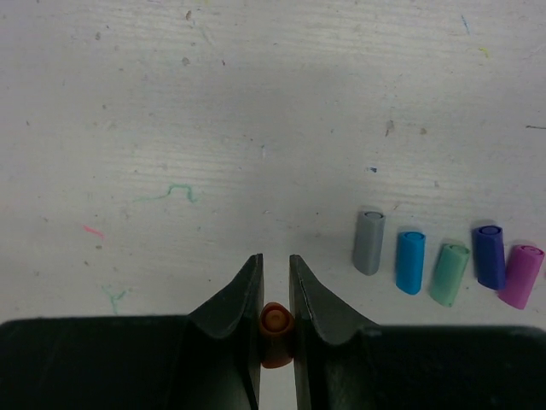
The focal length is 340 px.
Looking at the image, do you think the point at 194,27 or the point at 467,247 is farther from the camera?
the point at 467,247

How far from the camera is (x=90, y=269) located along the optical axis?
0.199 meters

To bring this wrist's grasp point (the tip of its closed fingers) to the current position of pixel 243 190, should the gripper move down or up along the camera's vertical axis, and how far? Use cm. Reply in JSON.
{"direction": "up", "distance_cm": 2.8}

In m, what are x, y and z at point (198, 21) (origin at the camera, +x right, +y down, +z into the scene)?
(-0.035, -0.082, 0.144)

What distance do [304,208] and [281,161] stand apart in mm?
27

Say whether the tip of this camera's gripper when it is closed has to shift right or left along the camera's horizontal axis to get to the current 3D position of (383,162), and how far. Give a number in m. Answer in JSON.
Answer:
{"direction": "right", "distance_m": 0.050}

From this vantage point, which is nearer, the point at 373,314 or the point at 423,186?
the point at 423,186

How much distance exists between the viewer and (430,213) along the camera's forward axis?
0.537 feet

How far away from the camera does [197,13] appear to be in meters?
0.143

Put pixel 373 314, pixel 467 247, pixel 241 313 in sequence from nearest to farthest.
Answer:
pixel 241 313 < pixel 467 247 < pixel 373 314

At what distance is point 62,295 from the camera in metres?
0.209

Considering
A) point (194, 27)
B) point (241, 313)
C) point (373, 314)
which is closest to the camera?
point (241, 313)

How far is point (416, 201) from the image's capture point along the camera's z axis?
162mm

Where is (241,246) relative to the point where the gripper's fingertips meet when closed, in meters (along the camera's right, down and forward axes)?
(-0.019, 0.002, 0.032)

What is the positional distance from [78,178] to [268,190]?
0.102m

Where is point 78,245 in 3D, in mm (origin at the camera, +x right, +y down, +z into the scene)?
(-118, 21, 194)

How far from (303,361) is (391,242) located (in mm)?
107

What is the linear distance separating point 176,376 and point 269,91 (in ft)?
0.454

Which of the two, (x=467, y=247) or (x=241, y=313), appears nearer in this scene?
(x=241, y=313)

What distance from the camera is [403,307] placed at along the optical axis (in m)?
0.184

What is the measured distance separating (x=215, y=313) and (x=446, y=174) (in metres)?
0.125

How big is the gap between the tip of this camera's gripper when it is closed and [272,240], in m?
0.029

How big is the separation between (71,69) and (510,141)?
0.206 metres

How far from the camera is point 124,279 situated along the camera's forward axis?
199 millimetres

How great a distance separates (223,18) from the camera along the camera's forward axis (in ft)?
0.469

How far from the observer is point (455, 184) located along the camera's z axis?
157 millimetres

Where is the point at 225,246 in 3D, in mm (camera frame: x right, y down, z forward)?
(-29, 20, 183)
